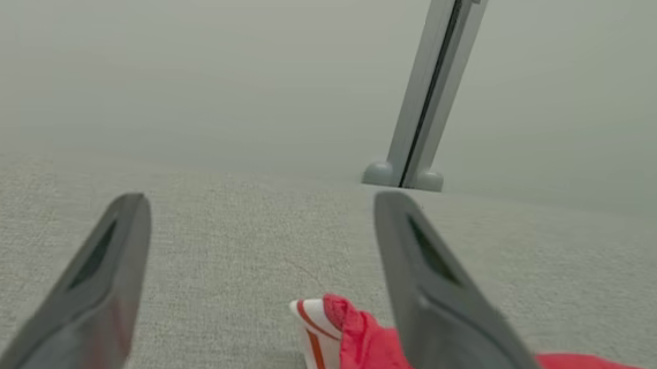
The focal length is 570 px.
**For this image, determine the depth of the spot at column 299, row 123. (in mm) Tell me briefly.**
Depth: 752 millimeters.

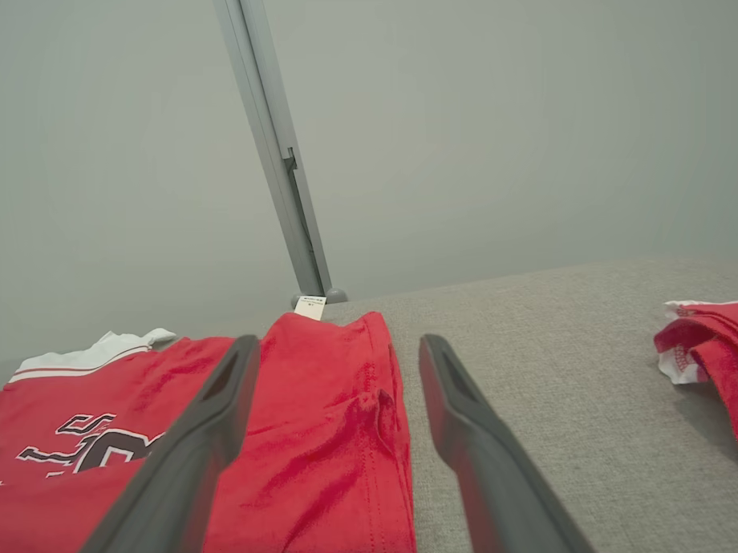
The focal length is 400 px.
**For this image, determine the depth of the spot at column 524, row 23. (in mm) Tell me briefly.**
Depth: 601 millimeters.

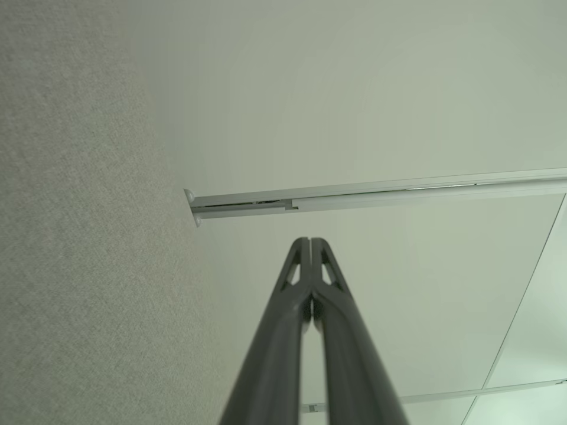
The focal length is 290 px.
**For this image, determine the depth of the spot at column 194, row 382. (in mm) Tell me briefly.**
Depth: 380 millimeters.

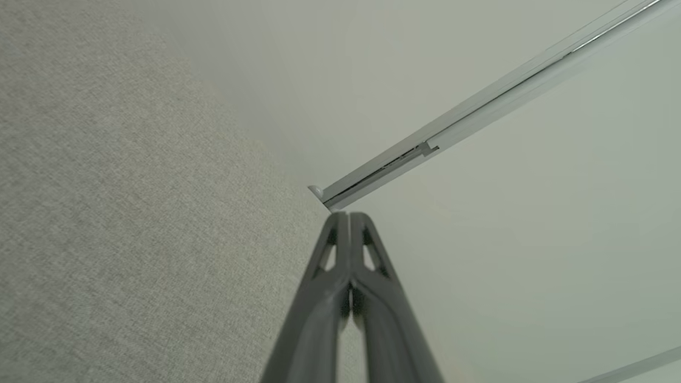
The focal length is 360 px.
**For this image, determine the depth of the spot at column 536, row 313. (in mm) Tell me briefly.**
Depth: 983 millimeters.

